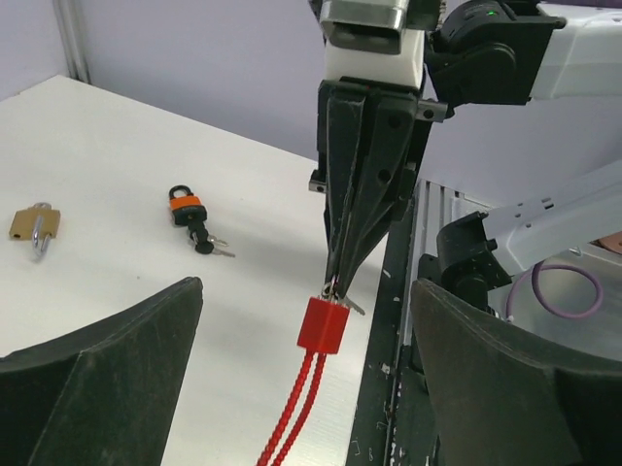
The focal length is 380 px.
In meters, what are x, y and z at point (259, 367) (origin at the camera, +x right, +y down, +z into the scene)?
(-0.059, 0.143, 0.416)

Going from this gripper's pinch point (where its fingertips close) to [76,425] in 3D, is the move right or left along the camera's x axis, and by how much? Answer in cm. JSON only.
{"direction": "left", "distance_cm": 4.1}

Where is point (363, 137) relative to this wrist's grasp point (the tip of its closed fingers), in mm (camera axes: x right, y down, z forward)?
(35, -80, 83)

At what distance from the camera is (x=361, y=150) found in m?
0.23

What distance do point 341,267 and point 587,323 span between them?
534mm

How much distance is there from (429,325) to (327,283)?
11.4 cm

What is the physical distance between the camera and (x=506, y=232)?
1.287 feet

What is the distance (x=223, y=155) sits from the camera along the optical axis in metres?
0.67

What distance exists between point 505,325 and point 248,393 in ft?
1.15

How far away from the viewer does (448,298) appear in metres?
0.12

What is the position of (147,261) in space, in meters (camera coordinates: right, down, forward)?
(-0.212, 0.030, 0.481)

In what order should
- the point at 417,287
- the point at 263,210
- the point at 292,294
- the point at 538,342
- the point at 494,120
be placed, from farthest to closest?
the point at 494,120
the point at 263,210
the point at 292,294
the point at 417,287
the point at 538,342

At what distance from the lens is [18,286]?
421 millimetres

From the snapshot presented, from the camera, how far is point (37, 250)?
45.2cm

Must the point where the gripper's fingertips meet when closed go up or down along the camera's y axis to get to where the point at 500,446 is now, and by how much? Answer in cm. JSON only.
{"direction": "down", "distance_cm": 2.6}

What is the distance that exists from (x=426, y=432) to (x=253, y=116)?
0.62 meters

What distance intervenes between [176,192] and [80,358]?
536 mm

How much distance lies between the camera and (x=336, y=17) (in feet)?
0.61

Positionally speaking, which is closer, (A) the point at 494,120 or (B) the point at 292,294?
(B) the point at 292,294

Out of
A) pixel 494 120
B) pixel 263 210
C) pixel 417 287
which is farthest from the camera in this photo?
pixel 494 120

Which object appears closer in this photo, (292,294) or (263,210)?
(292,294)

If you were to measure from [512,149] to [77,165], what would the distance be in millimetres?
723

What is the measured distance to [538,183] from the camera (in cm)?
69.4

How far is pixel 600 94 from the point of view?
281 mm

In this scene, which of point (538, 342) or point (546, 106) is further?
point (546, 106)

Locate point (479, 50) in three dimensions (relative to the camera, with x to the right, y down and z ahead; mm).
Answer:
(113, -128, 255)

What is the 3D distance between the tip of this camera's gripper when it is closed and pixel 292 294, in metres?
0.35
